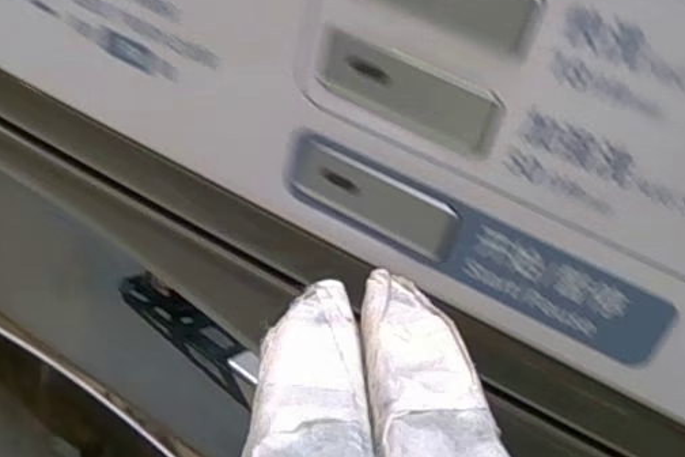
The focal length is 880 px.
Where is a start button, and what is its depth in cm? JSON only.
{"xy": [373, 210], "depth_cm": 15.0}
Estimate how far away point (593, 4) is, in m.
0.114
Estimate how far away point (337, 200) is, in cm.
15.2
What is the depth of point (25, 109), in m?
0.184
